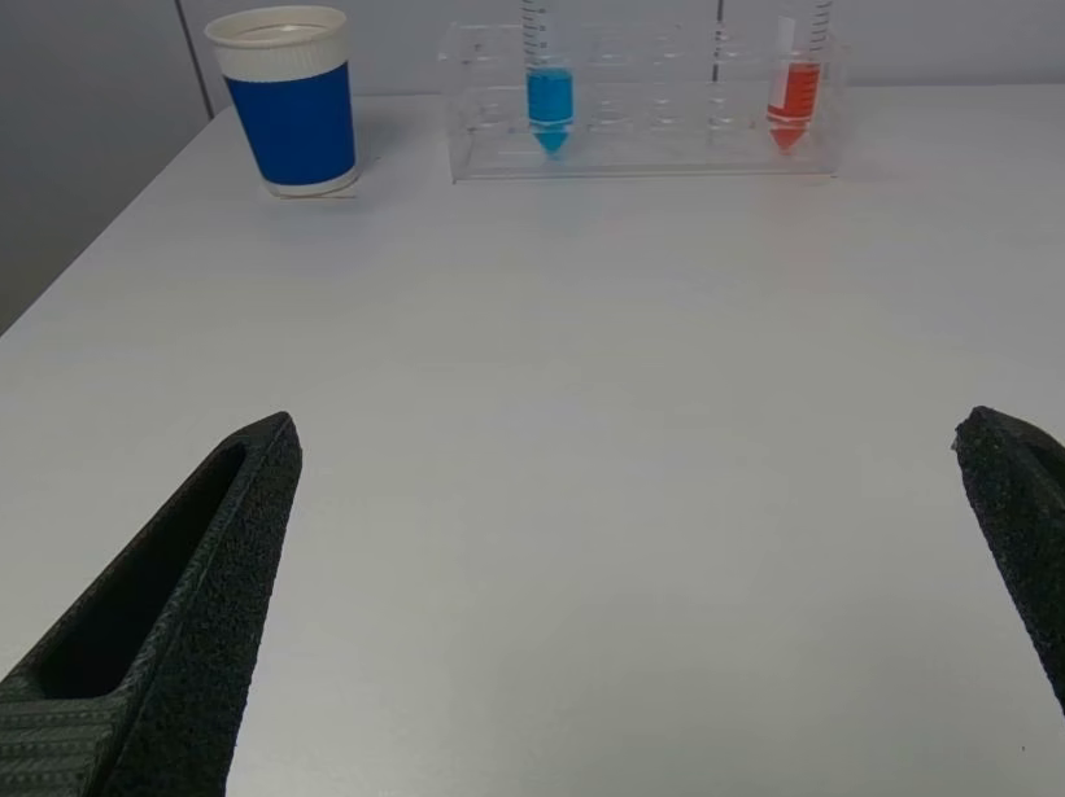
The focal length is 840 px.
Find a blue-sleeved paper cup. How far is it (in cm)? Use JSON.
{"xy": [278, 43], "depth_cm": 44.2}
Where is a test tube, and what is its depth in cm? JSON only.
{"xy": [544, 62], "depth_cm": 51.2}
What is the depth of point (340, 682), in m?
0.248
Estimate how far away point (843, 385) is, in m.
0.351
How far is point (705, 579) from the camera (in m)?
0.274
